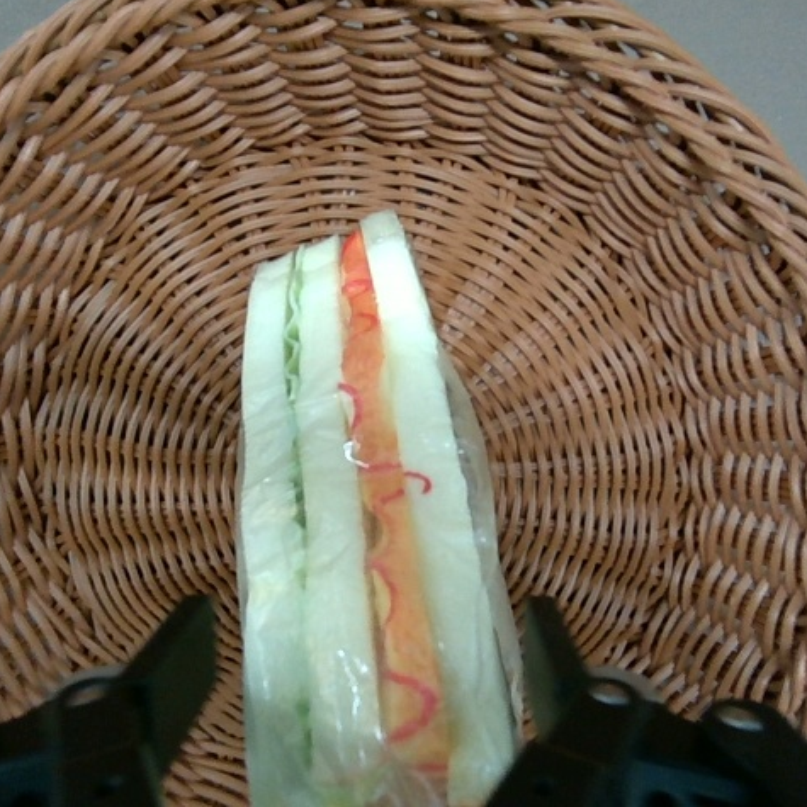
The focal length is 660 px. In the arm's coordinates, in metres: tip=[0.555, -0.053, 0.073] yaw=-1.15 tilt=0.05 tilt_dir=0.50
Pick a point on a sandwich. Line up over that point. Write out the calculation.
Sandwich: at (367, 553)
Going straight down, the gripper lands at: (373, 619)
Error right in the picture ≈ 0.001 m
Error up in the picture ≈ 0.028 m
Picture right, in the arm's axes = (cos(yaw), sin(yaw)) = (cos(-1.15), sin(-1.15)) = (0.408, -0.913)
Picture up, in the arm's axes = (-sin(yaw), cos(yaw)) = (0.913, 0.408)
Move = error right × picture right + error up × picture up = 0.001 × (0.408, -0.913) + 0.028 × (0.913, 0.408) = (0.026, 0.011) m
Goal = tip + move = (0.555, -0.053) + (0.026, 0.011) = (0.581, -0.042) m
Distance to move = √(0.026² + 0.011²) = 0.028 m
Lined up before the move (within 0.02 m)? 0.028 ≥ 0.02, so no
